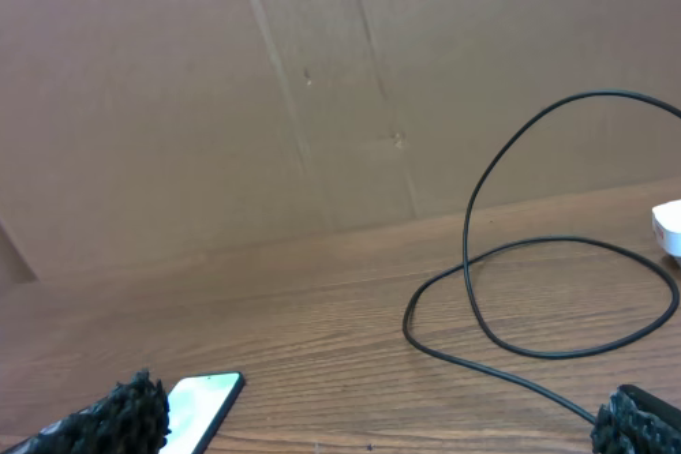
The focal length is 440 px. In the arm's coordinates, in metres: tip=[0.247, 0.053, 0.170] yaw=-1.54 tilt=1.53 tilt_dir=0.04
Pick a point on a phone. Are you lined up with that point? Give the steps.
Phone: at (202, 396)
Going straight down, the gripper lands: below the image
Offset right in the image ≈ -0.233 m
Offset up in the image ≈ 0.228 m
Image right, in the arm's axes = (cos(yaw), sin(yaw)) = (cos(-1.54), sin(-1.54)) = (0.031, -1.000)
Image up, in the arm's axes = (-sin(yaw), cos(yaw)) = (1.000, 0.031)
Move = offset right × image right + offset up × image up = -0.233 × (0.031, -1.000) + 0.228 × (1.000, 0.031) = (0.221, 0.240) m
New position = tip + move = (0.247, 0.053) + (0.221, 0.240) = (0.468, 0.293) m
Distance to move = √(0.221² + 0.240²) = 0.326 m
Lined up (within 0.02 m)? 0.326 ≥ 0.02, so no
